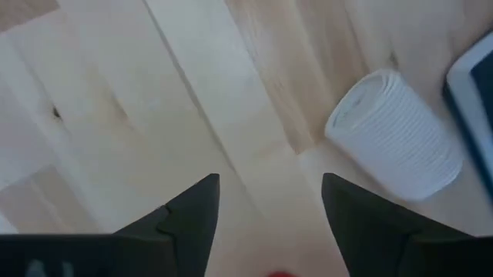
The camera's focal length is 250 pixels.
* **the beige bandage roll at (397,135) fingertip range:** 3.9 inches.
